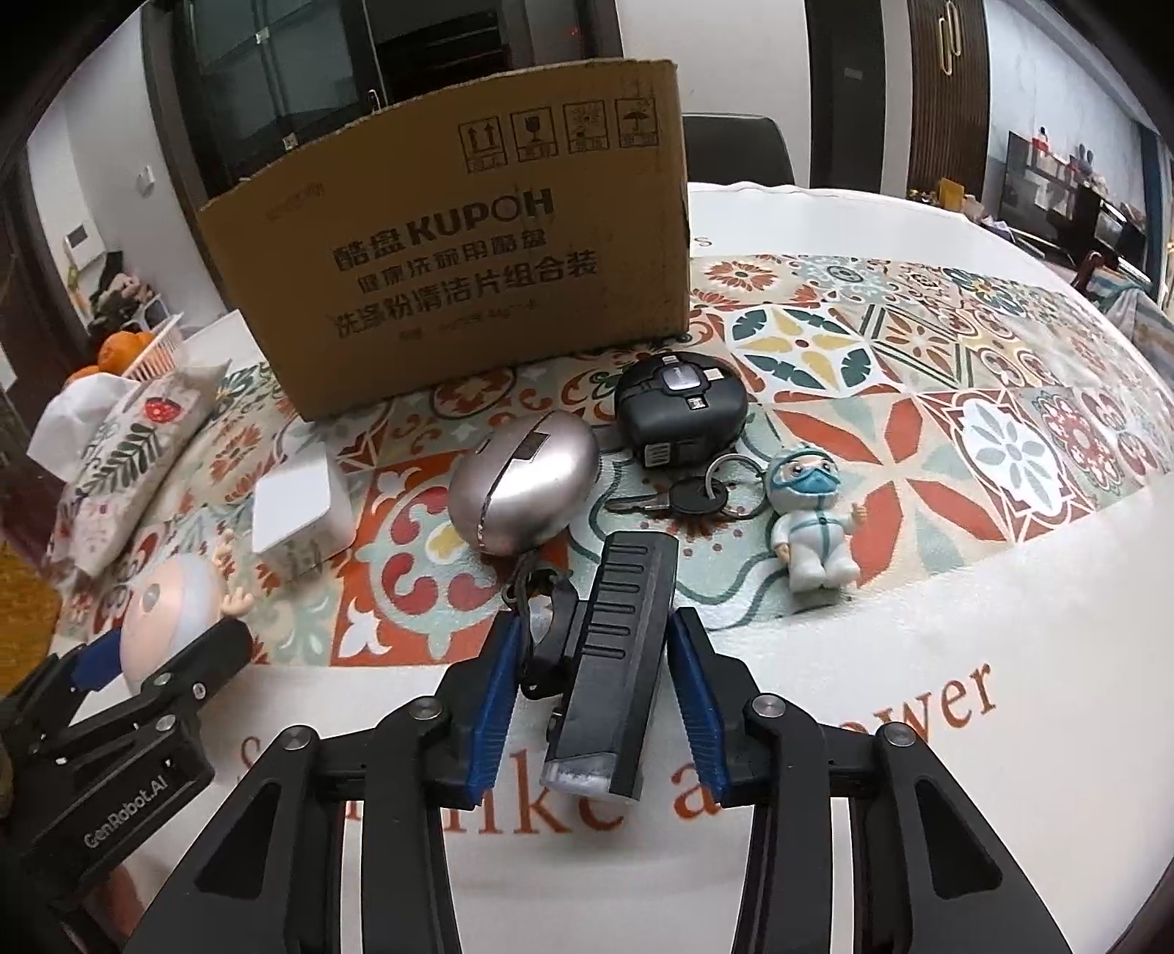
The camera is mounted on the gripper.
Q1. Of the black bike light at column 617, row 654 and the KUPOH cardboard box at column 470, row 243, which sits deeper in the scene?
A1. KUPOH cardboard box

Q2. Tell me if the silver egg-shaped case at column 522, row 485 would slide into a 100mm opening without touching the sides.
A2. Yep

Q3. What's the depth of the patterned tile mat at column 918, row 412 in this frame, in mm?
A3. 177

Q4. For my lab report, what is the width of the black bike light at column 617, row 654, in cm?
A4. 1.9

